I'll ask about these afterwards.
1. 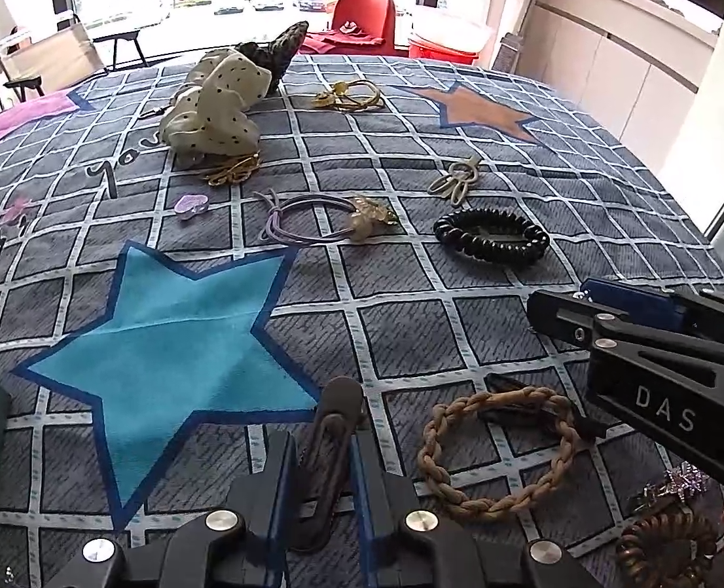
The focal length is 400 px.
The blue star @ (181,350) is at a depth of 0.141 meters.
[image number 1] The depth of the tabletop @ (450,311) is 0.169 meters.
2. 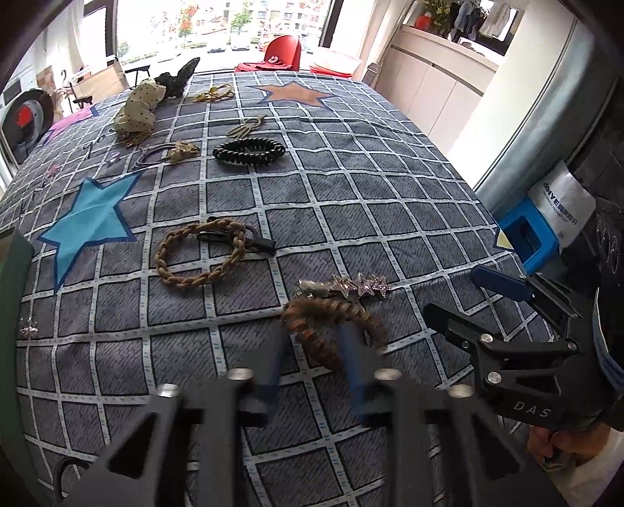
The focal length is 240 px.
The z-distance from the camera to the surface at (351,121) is 0.278 meters.
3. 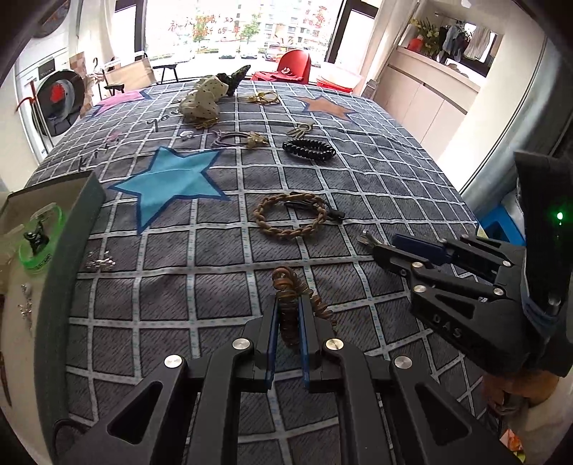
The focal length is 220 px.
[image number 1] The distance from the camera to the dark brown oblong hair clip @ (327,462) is 0.120 meters.
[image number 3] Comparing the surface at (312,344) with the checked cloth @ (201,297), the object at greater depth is the checked cloth @ (201,297).
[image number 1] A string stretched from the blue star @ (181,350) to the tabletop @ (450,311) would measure 0.110 meters.
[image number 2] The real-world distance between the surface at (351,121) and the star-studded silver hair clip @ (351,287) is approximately 0.248 meters.
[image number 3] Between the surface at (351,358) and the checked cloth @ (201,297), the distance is 0.106 meters.
